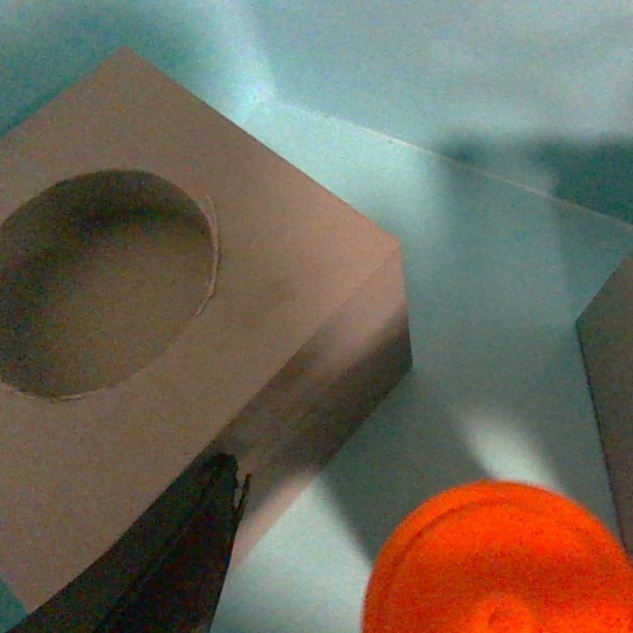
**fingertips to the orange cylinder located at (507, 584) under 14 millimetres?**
No

